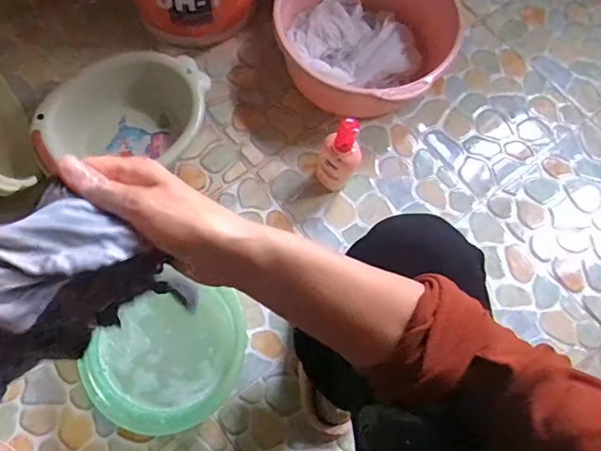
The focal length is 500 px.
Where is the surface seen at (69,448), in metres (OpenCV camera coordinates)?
(-0.347, 0.332, 0.730)

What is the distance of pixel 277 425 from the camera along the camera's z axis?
778mm

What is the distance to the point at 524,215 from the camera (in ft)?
3.046

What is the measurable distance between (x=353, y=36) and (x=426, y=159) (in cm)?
27.4

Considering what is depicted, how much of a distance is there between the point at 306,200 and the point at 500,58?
0.492 m

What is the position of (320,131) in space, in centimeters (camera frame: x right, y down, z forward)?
(3.4, -17.5, 92.7)

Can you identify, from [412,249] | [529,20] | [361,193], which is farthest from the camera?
[529,20]

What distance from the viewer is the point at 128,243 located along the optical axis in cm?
29.8

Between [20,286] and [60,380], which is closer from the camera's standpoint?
[20,286]

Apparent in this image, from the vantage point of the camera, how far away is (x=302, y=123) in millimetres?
948

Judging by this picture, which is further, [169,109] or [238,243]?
[169,109]

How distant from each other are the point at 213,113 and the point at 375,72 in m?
0.314

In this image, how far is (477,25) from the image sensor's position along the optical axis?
1065 mm

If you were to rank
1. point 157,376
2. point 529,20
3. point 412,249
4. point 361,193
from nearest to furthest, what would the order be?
point 412,249 → point 157,376 → point 361,193 → point 529,20

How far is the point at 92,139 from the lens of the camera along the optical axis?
87.1 centimetres

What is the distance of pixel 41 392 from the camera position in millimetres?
751

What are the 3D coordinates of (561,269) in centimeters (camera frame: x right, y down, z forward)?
(44.5, 7.4, 91.2)

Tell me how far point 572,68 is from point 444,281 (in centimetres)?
87.5

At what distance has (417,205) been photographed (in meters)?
0.931

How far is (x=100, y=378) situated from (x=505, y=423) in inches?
23.66

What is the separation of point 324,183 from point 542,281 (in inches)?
15.90

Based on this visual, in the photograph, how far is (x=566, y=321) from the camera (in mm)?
878

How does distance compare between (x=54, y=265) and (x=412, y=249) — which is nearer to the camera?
(x=54, y=265)
